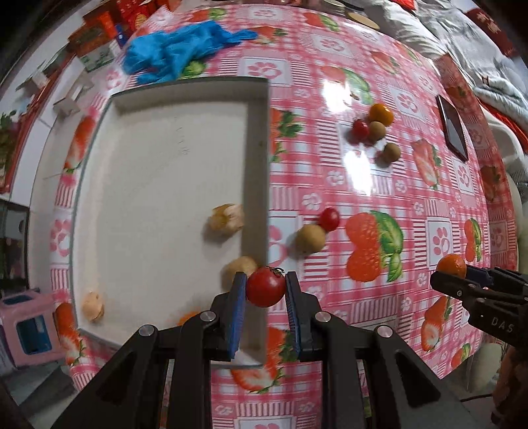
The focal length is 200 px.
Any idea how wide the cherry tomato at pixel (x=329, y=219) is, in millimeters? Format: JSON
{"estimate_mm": 21}
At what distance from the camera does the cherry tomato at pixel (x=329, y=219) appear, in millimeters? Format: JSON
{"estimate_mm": 188}
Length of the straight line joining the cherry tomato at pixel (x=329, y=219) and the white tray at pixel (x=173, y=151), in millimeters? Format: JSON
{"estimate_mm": 178}
